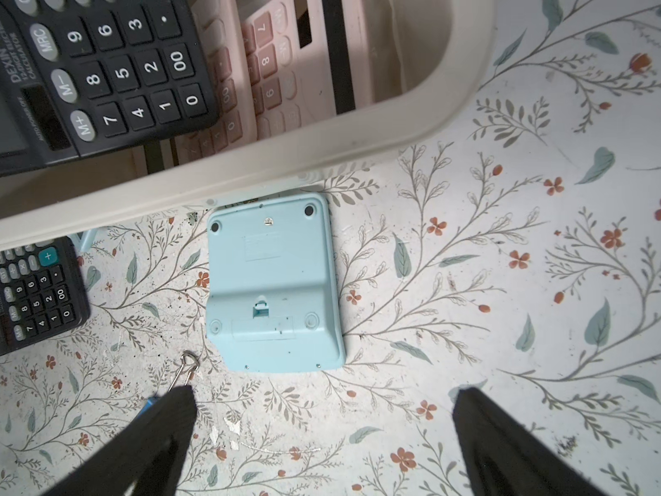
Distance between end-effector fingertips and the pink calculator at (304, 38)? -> roughly 19.9 centimeters
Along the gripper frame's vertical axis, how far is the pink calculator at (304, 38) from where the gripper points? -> 11.9 centimeters up
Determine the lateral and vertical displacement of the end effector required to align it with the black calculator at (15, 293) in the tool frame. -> 36.5 centimeters to the left, 10.6 centimeters down
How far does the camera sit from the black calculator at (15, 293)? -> roughly 32.3 centimeters
